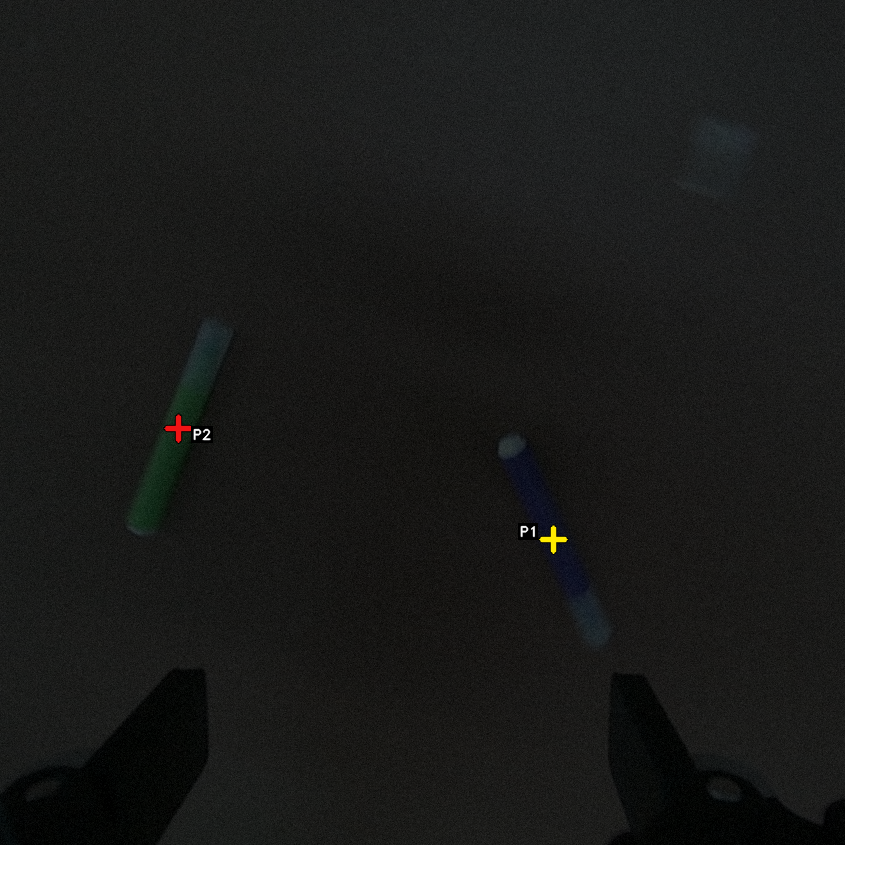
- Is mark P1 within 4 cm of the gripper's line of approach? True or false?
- False.
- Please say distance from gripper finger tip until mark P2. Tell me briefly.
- roughly 24.5 cm
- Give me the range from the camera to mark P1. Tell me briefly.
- Approximately 35.8 cm.
